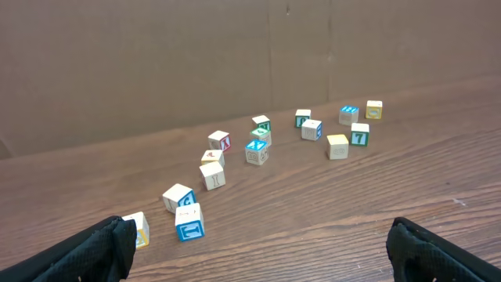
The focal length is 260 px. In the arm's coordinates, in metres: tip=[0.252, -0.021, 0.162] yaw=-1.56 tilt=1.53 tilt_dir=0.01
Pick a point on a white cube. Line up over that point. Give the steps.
White cube: at (213, 172)
Where the gripper would land: below the image
Gap right in the image ≈ -0.069 m
Gap up in the image ≈ 0.247 m
Image right, in the arm's axes = (cos(yaw), sin(yaw)) = (cos(-1.56), sin(-1.56)) = (0.011, -1.000)
Image up, in the arm's axes = (-sin(yaw), cos(yaw)) = (1.000, 0.011)
Move = gap right * image right + gap up * image up = -0.069 * (0.011, -1.000) + 0.247 * (1.000, 0.011) = (0.246, 0.072) m
New position = tip + move = (0.252, -0.021) + (0.246, 0.072) = (0.498, 0.051) m
Length of the move = sqrt(0.246^2 + 0.072^2) = 0.256 m
Already lined up (within 0.02 m)? 0.256 >= 0.02, so no
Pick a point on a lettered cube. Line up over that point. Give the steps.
Lettered cube: at (190, 229)
Where the gripper would land: below the image
Gap right in the image ≈ -0.086 m
Gap up in the image ≈ 0.149 m
Image right, in the arm's axes = (cos(yaw), sin(yaw)) = (cos(-1.56), sin(-1.56)) = (0.011, -1.000)
Image up, in the arm's axes = (-sin(yaw), cos(yaw)) = (1.000, 0.011)
Move = gap right * image right + gap up * image up = -0.086 * (0.011, -1.000) + 0.149 * (1.000, 0.011) = (0.148, 0.088) m
New position = tip + move = (0.252, -0.021) + (0.148, 0.088) = (0.400, 0.067) m
Length of the move = sqrt(0.148^2 + 0.088^2) = 0.172 m
Already lined up (within 0.02 m)? 0.172 >= 0.02, so no
